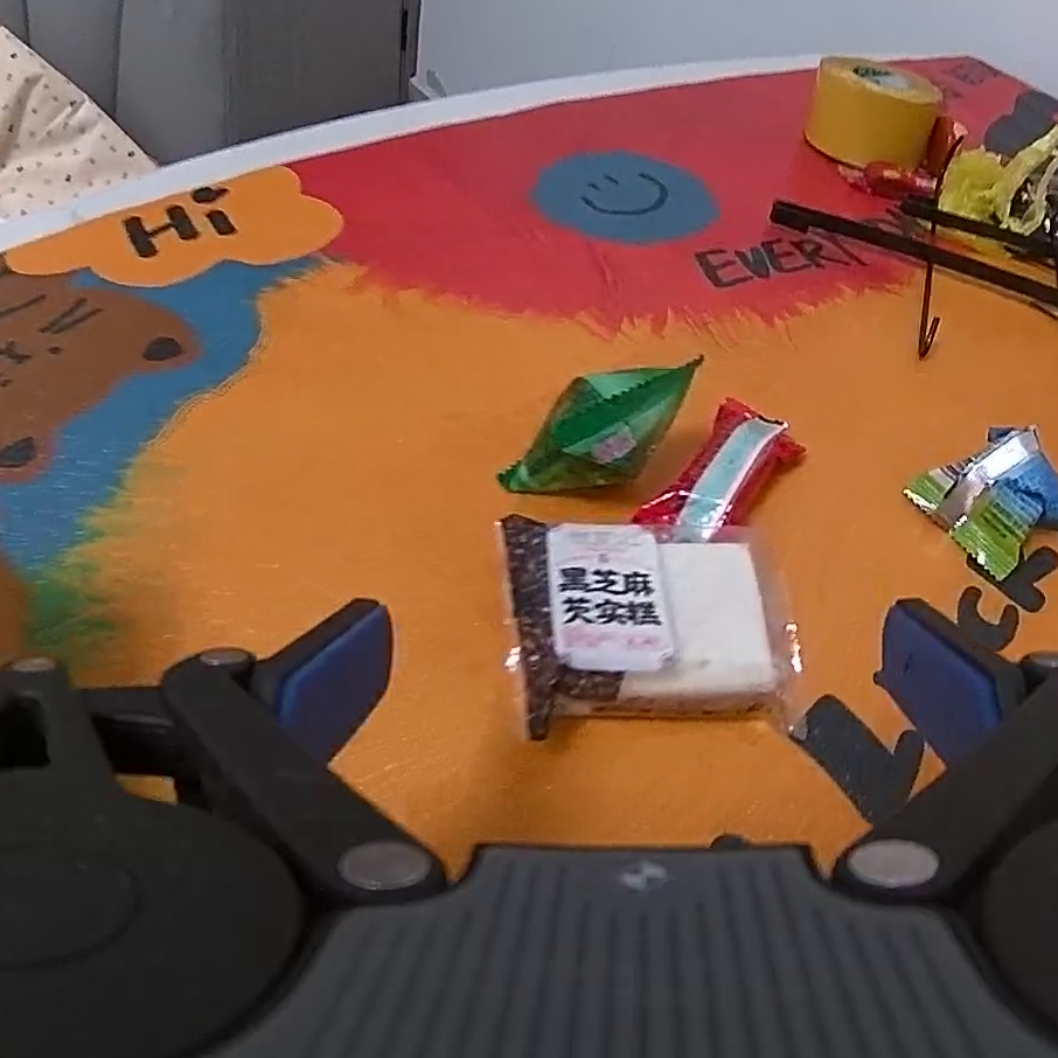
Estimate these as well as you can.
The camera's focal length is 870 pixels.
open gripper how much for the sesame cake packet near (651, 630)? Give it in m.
0.05 m

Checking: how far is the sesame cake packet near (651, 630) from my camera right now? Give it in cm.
22 cm

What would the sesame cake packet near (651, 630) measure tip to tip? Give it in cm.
8 cm

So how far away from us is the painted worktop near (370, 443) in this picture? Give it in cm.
29 cm

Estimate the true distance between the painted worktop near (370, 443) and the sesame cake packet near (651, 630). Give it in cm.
13 cm

